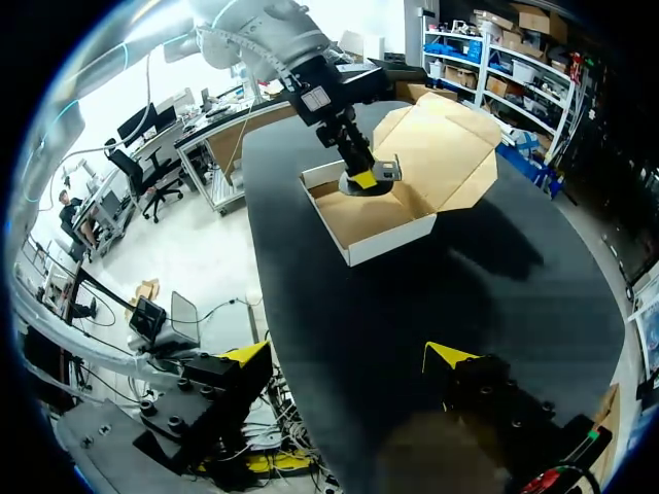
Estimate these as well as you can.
Query: What distance separates pixel (281, 107) from the camera? (in meters) Leave out the unit.
Result: 1.115
Query: Next, the distance between pixel (346, 282) and pixel (477, 334). (in meters) Leave out the unit.
Result: 0.190
Query: What is the distance between the camera and pixel (519, 321)? (in meters) Leave out the unit.
Result: 0.230
Query: Judging from the image, how far is pixel (506, 356) from pixel (444, 282)? (in meters) Leave out the unit.
Result: 0.141
